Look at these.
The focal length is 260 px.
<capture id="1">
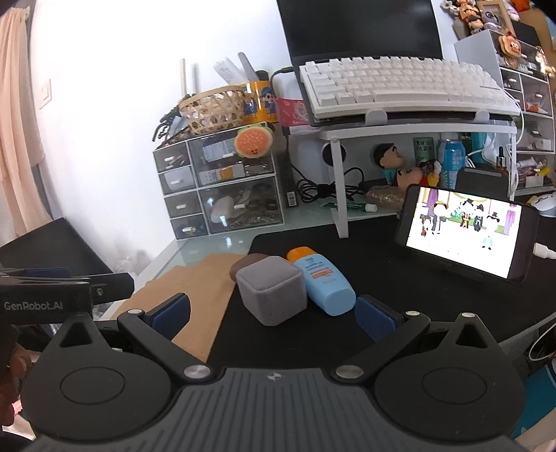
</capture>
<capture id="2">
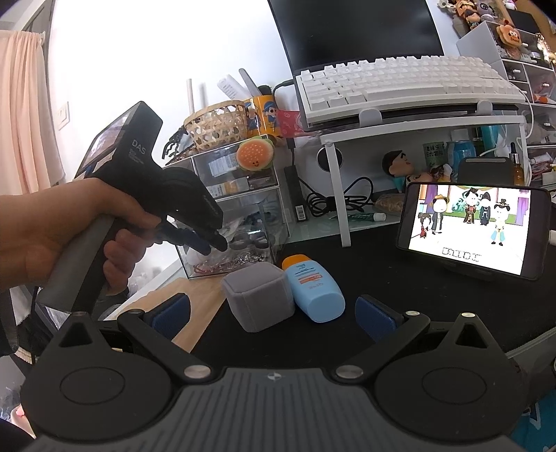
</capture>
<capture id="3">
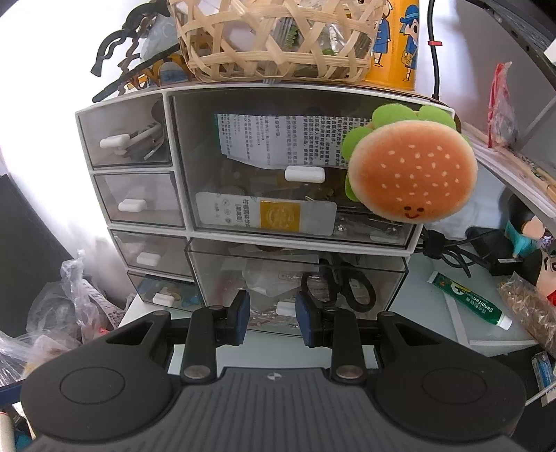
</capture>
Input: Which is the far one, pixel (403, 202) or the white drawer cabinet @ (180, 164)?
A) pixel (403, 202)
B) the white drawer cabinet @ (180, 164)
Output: B) the white drawer cabinet @ (180, 164)
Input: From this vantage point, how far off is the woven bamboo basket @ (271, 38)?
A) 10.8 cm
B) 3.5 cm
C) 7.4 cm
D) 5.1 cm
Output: C) 7.4 cm
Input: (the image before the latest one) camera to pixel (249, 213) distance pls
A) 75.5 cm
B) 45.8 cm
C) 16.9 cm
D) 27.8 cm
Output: B) 45.8 cm
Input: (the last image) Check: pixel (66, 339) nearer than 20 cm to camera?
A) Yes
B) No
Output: B) No
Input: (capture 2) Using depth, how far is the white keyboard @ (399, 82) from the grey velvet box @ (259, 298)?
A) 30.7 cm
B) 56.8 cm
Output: A) 30.7 cm
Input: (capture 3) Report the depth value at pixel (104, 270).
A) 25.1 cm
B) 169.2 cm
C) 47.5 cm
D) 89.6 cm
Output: C) 47.5 cm
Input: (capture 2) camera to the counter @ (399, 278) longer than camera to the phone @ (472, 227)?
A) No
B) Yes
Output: B) Yes
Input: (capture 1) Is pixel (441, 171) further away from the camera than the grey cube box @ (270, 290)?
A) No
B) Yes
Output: B) Yes
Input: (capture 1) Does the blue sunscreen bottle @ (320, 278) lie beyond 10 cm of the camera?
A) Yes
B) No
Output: A) Yes
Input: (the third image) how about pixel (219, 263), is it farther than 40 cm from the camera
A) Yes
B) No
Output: B) No
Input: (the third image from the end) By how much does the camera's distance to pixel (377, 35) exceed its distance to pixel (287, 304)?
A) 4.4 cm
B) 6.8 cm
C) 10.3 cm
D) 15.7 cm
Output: D) 15.7 cm
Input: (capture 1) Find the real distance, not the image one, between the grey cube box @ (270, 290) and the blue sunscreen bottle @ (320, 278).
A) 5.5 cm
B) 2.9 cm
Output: A) 5.5 cm
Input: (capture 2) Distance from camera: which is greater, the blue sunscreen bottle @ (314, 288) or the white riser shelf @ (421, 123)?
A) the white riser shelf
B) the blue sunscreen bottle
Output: A) the white riser shelf
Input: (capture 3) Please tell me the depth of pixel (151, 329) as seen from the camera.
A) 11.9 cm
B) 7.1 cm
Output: B) 7.1 cm
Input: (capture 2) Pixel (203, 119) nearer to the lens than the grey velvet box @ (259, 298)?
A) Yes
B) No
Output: B) No
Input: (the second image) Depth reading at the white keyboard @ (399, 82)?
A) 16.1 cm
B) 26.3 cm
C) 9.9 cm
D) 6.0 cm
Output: B) 26.3 cm
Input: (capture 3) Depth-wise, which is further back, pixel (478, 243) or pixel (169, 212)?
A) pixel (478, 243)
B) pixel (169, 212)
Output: A) pixel (478, 243)
